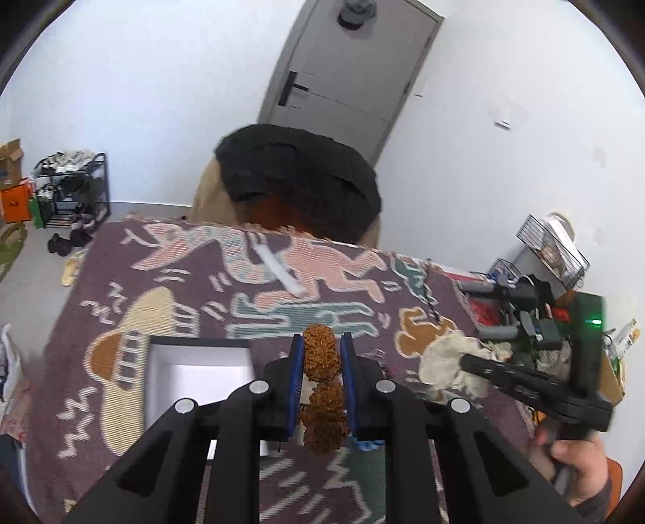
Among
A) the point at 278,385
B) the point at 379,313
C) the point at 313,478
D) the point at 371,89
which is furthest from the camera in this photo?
the point at 371,89

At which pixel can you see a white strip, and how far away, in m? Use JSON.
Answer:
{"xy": [278, 270], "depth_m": 0.397}

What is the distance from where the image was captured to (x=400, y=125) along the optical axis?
1.415 m

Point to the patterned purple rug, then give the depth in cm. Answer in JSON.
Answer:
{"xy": [120, 290], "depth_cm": 25.9}

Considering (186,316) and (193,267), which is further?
(193,267)

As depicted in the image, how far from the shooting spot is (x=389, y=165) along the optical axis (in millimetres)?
1536

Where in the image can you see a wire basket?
[552,250]

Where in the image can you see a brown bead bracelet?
[320, 358]

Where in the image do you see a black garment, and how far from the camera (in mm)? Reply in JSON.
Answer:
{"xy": [298, 177], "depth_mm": 583}

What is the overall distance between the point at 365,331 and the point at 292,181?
0.398 m

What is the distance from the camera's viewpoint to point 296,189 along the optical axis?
594 mm

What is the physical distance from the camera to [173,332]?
257mm

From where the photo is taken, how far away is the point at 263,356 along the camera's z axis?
0.285m

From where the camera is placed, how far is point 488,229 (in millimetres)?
874

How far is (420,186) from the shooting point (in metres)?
1.273

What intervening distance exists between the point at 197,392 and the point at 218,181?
1.466 ft

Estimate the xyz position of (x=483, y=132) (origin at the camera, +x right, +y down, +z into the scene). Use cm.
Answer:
(76.3, -68.5, 84.8)

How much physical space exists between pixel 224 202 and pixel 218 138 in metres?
1.131

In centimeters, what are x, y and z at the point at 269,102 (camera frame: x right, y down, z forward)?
(-32.0, -104.3, 120.3)

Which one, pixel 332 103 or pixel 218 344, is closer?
pixel 218 344

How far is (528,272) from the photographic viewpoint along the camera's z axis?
0.691 meters

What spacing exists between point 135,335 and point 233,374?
0.133 metres
